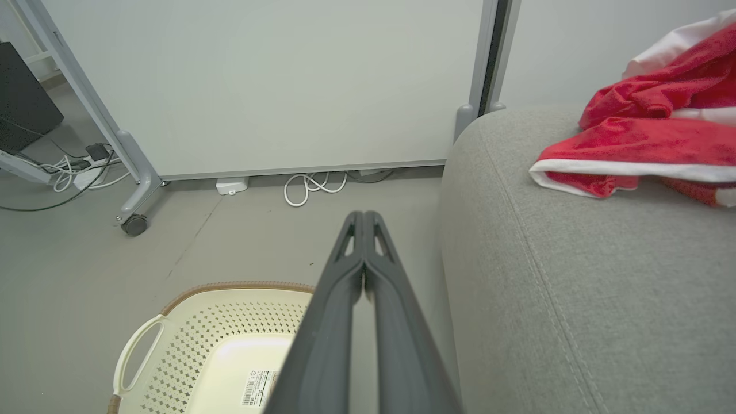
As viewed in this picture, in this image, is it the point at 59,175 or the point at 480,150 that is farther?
the point at 59,175

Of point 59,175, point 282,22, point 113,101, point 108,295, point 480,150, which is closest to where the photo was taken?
point 480,150

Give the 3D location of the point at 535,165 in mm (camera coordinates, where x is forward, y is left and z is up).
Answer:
(276, -169, 39)

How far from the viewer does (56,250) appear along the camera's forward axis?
774 millimetres

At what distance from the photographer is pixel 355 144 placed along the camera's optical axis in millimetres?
780

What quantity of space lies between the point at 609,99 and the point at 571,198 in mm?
102

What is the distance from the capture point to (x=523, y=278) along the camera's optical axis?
23.8 centimetres

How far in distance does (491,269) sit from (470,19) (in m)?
0.55

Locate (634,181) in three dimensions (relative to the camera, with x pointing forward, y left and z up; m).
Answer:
(0.228, -0.228, 0.020)

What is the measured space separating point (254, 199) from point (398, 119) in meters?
0.50

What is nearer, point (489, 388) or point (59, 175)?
point (489, 388)

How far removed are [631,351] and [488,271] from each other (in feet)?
0.41

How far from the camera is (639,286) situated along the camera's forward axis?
0.619 feet

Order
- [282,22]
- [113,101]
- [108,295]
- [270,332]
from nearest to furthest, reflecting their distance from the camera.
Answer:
[270,332] < [282,22] < [108,295] < [113,101]

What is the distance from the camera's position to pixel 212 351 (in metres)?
0.51

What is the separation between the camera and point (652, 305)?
0.18 meters

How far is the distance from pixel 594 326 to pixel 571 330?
0.01 m

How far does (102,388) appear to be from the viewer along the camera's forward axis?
0.49 m

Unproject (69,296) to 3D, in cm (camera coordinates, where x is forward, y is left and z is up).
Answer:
(65.0, 72.6, -22.5)

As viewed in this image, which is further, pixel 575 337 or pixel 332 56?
pixel 332 56

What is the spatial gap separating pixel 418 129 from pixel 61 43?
89.1 cm

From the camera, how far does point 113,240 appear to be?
2.576 feet

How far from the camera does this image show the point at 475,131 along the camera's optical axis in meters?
0.43
